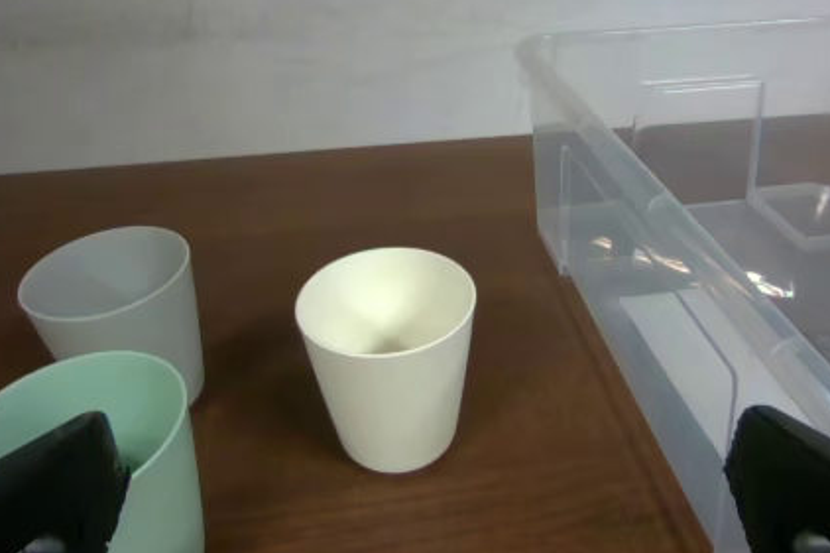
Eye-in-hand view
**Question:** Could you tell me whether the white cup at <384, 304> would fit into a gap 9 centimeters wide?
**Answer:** Yes

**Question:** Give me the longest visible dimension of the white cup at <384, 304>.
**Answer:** 10.2 centimeters

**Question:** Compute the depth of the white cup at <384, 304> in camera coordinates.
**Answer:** 31.5 centimeters

